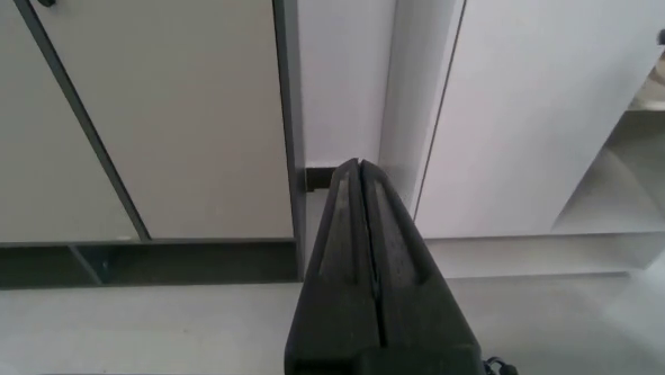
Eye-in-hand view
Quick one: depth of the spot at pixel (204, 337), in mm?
about 576 mm
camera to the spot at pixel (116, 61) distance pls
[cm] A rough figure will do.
about 36 cm
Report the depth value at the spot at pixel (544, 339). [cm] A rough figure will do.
about 59 cm
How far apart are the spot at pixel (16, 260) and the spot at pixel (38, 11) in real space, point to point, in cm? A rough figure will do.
about 50 cm
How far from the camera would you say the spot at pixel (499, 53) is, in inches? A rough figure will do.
about 15 in
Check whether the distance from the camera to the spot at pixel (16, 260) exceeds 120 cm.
no
